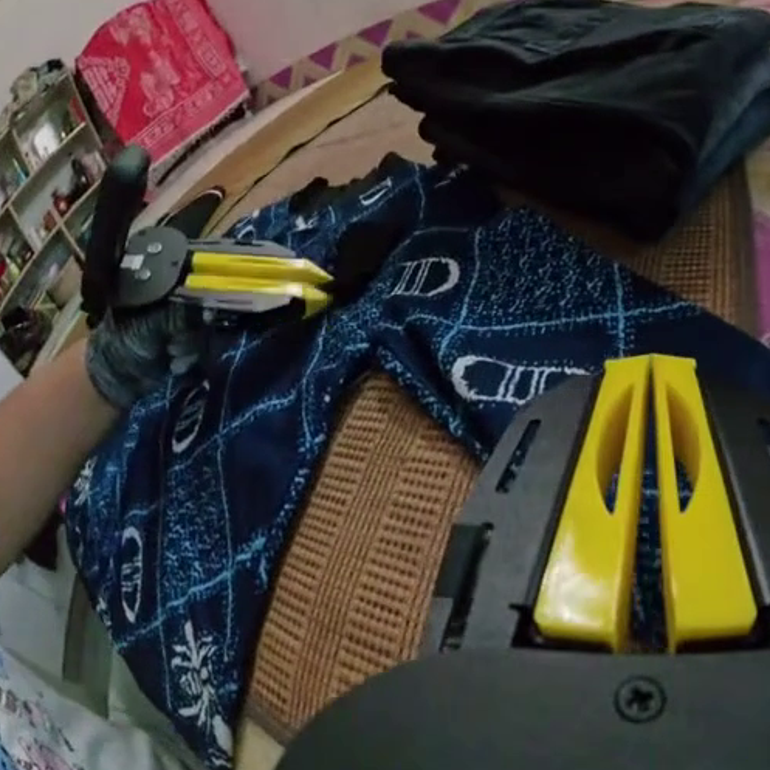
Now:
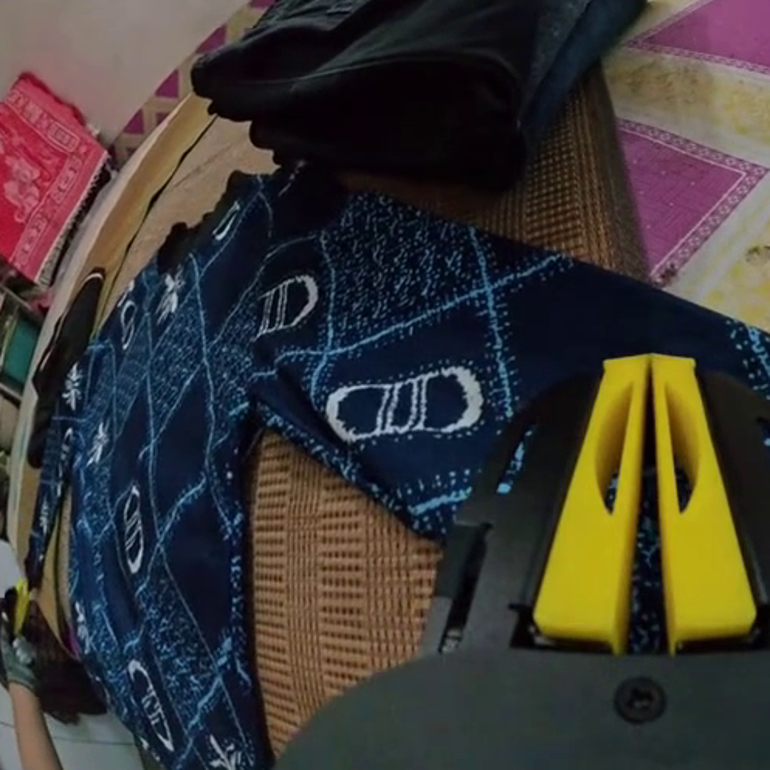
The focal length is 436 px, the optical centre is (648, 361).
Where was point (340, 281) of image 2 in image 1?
[483, 273]
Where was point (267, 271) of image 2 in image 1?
[412, 245]
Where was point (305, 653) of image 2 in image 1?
[342, 574]
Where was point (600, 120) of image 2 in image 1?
[738, 206]
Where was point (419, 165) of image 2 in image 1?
[580, 200]
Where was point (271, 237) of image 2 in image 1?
[422, 219]
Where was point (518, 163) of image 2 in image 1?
[667, 222]
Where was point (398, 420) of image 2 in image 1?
[518, 394]
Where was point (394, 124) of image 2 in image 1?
[571, 159]
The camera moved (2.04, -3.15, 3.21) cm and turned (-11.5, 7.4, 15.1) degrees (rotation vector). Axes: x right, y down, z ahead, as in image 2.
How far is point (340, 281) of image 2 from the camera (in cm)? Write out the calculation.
Same point in image 1: (483, 273)
Lens distortion: too large to triangulate
Depth ≈ 23.9 cm
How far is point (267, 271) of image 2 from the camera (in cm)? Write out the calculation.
Same point in image 1: (412, 245)
Lens distortion: too large to triangulate
Depth ≈ 25.0 cm
